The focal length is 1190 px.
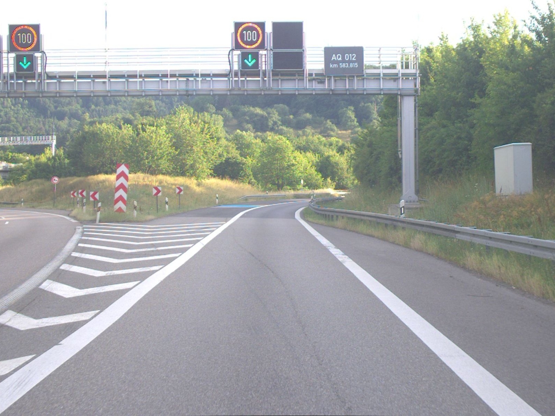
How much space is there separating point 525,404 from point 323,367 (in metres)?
2.34

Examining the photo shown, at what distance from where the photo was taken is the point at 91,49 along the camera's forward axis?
52050 millimetres

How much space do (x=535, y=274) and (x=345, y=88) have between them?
33073 mm

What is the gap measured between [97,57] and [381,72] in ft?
41.0

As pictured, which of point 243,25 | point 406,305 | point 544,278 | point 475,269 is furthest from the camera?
point 243,25

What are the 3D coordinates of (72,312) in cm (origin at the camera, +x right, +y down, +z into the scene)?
(-263, 133, 1523)

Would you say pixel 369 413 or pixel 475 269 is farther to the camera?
pixel 475 269

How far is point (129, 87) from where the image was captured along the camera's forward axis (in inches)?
2063

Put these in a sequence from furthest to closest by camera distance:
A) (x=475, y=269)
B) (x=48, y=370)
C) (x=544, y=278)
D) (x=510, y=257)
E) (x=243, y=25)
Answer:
(x=243, y=25)
(x=475, y=269)
(x=510, y=257)
(x=544, y=278)
(x=48, y=370)

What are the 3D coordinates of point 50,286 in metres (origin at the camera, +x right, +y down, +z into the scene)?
(-3.65, 1.26, 19.15)

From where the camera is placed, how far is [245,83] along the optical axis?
171 feet

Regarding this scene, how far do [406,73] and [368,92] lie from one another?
1.87 m

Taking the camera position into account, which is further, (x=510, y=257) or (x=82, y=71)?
(x=82, y=71)

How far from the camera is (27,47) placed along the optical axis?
5183cm

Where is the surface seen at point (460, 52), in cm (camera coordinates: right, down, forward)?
(1098, -928, 7108)

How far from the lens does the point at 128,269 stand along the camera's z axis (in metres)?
23.7

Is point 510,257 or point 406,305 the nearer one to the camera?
point 406,305

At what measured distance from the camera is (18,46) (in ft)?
169

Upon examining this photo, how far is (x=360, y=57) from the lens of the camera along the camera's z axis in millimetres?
51918

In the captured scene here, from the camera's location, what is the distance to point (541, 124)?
45415 mm

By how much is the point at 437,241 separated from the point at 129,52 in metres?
25.4

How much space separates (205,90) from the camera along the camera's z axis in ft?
172

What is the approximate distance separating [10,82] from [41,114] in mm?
1934
